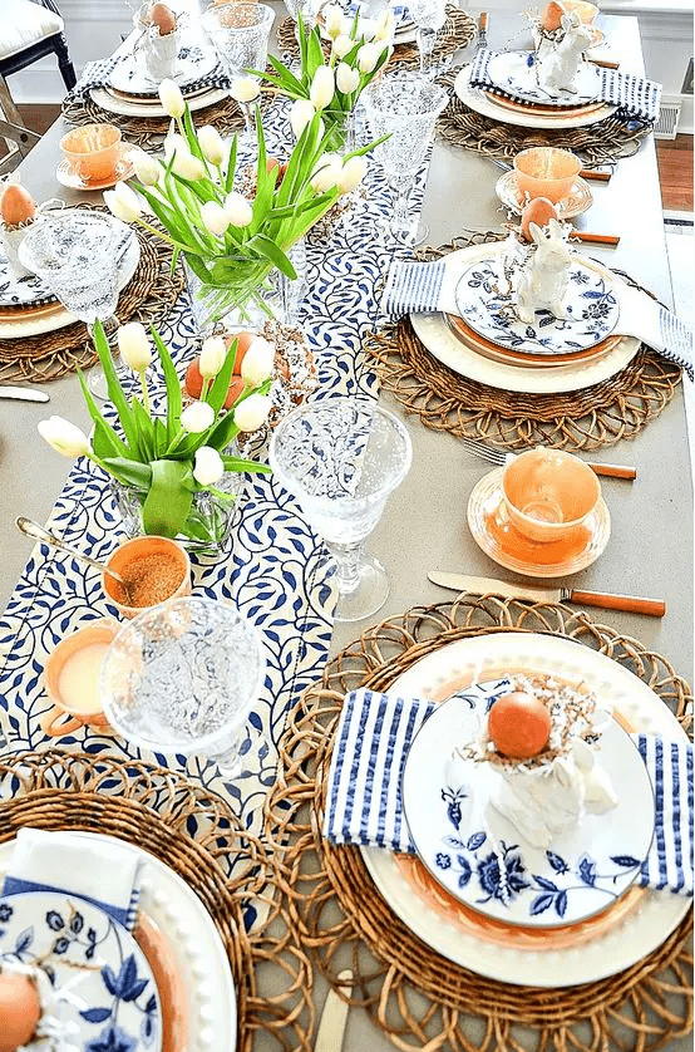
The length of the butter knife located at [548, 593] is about 222 mm.
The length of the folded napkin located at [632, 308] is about 351 mm.
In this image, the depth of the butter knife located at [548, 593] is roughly 1131 mm.
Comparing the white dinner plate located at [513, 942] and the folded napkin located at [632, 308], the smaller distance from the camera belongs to the white dinner plate.
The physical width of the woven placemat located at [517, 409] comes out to 310 mm.
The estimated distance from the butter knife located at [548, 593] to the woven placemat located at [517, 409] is 246 mm.
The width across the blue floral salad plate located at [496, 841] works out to 200 mm.
